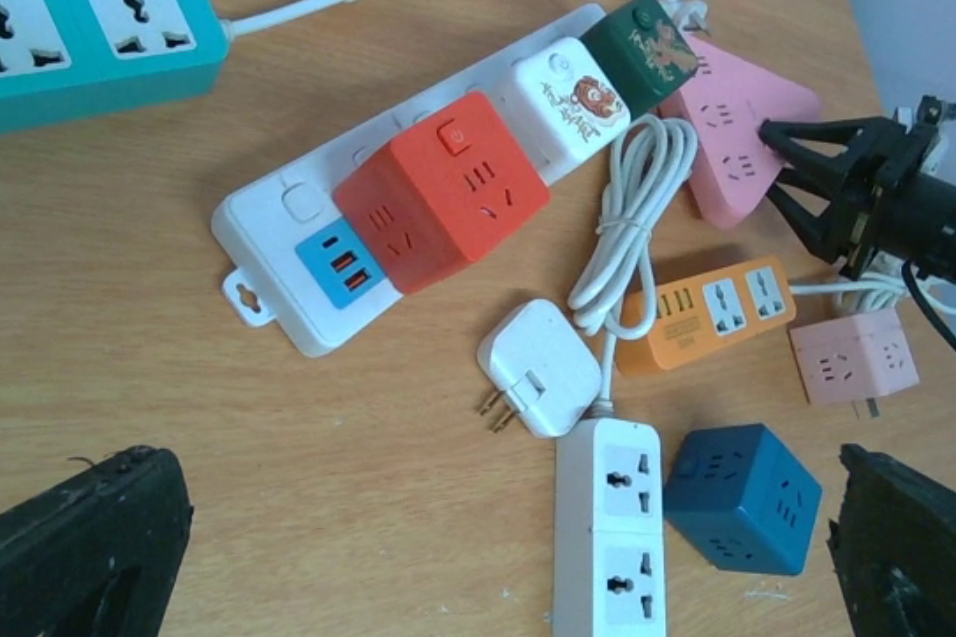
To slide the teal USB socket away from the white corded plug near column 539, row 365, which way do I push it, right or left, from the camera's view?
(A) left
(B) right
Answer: A
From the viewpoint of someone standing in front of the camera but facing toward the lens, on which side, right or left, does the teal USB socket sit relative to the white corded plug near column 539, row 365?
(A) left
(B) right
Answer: B
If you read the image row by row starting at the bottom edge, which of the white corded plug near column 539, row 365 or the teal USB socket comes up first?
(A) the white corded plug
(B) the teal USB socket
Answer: A
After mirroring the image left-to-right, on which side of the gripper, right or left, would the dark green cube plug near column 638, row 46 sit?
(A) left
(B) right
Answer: A
